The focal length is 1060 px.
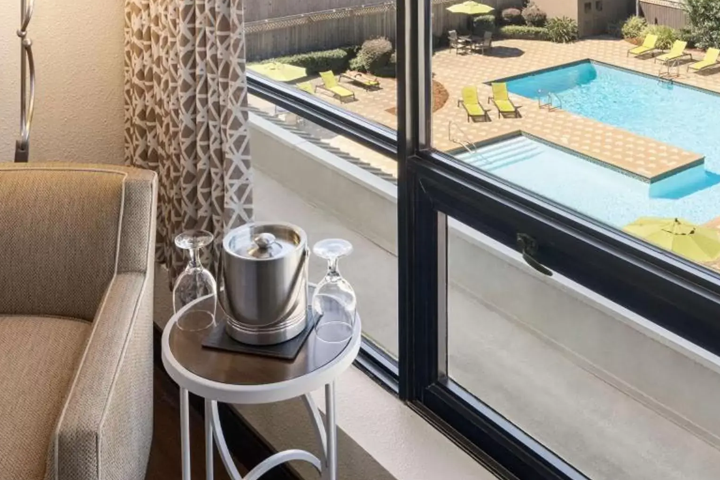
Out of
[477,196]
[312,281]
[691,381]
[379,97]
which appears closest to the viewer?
[691,381]

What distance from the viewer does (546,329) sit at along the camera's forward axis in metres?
2.04

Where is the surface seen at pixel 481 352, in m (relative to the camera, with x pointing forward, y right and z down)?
(2.24, 0.26, 0.23)

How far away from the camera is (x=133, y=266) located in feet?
7.95

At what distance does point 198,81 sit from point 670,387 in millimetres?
1385

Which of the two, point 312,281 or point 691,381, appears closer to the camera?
point 691,381

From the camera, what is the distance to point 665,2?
159 cm

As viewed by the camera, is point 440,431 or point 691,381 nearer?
point 691,381

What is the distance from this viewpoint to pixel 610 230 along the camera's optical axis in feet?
5.92

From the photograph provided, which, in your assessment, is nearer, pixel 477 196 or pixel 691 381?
pixel 691 381

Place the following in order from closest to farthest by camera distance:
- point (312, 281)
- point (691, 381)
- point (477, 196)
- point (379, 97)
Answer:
point (691, 381)
point (477, 196)
point (379, 97)
point (312, 281)

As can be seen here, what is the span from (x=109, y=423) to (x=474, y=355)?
0.77 meters

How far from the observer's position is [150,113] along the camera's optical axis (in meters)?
2.93

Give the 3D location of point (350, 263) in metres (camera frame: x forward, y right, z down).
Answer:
(2.94, -0.03, 0.06)

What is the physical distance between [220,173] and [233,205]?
0.08 m

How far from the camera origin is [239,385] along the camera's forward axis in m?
1.78

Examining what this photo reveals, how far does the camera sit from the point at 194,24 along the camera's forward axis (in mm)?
2603

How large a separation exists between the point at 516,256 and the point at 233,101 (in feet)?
2.76

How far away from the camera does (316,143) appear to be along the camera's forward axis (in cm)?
294

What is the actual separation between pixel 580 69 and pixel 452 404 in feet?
2.63

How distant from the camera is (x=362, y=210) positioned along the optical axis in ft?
9.45

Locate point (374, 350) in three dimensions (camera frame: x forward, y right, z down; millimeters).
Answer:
(2584, 35, 266)

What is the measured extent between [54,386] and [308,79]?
1138mm
